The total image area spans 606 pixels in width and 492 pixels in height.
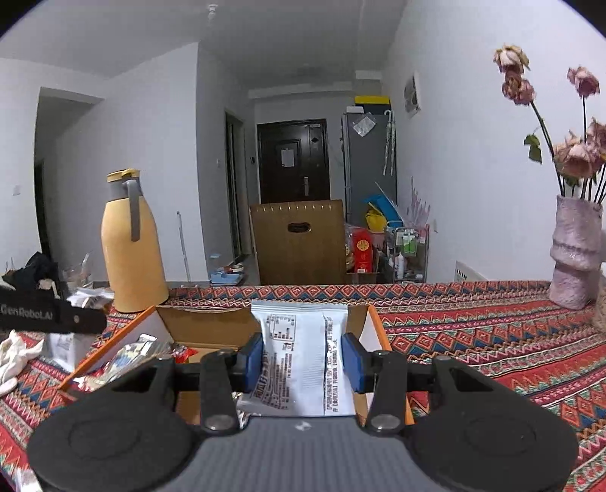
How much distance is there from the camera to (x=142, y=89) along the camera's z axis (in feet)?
7.343

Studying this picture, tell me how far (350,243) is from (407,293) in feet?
4.484

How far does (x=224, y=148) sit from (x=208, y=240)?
49.31 inches

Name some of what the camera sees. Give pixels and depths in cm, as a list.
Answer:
- yellow thermos jug (131, 246): 50.7 cm

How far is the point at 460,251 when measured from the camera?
4.427ft

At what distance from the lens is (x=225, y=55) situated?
2576mm

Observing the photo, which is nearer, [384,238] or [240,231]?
[384,238]

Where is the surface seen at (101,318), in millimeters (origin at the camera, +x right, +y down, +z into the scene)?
(-115, 26, 129)

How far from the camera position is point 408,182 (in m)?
2.343

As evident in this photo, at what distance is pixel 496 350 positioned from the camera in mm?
336

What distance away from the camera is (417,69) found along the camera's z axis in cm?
158.0

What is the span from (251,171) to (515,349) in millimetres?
4502

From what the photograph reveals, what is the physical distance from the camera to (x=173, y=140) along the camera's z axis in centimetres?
241.9

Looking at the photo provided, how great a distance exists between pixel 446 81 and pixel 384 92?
198.6 centimetres

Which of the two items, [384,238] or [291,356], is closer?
[291,356]

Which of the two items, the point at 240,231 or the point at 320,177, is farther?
the point at 320,177

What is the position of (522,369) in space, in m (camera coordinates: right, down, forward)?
(0.299, 0.131, 0.283)

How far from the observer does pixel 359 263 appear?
1.885 meters
